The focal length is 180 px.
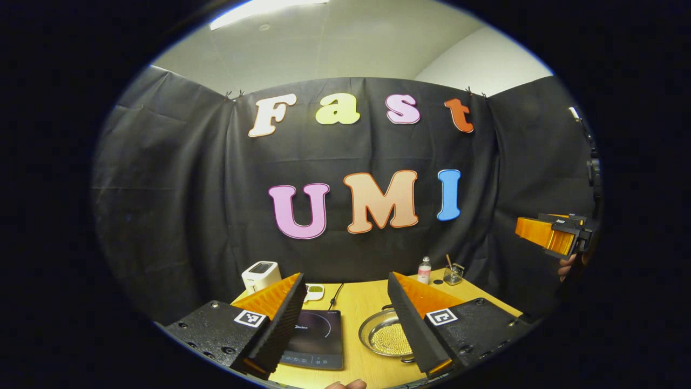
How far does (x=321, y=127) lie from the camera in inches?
31.16

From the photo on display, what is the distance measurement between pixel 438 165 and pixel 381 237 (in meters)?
0.49

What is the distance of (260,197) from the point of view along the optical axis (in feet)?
2.62

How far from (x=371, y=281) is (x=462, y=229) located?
57.8cm

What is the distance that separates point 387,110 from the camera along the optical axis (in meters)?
0.78

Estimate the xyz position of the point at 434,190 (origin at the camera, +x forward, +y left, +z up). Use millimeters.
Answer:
(768, -432, 41)

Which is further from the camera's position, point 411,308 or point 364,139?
point 364,139

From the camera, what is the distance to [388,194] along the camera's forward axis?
30.24 inches

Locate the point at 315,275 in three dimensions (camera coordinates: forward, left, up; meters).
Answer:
(0.798, 0.158, -0.453)

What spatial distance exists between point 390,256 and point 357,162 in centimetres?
54.0

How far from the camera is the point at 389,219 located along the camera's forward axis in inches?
30.58

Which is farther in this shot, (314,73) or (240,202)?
(314,73)

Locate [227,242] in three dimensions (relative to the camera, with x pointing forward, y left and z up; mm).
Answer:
(776, 668, -281)

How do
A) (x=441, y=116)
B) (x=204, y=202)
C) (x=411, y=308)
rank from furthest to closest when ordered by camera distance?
1. (x=441, y=116)
2. (x=204, y=202)
3. (x=411, y=308)

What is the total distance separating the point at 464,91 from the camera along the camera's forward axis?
28.67 inches

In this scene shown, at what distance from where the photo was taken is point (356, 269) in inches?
31.21

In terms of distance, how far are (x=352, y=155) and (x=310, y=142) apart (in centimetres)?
22.4

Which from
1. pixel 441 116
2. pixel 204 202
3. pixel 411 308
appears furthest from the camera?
pixel 441 116

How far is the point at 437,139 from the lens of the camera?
30.14 inches

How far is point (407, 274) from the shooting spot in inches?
31.40

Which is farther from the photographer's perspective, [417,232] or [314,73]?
[314,73]

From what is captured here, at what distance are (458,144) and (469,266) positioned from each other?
0.82 meters

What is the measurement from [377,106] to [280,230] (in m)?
0.88
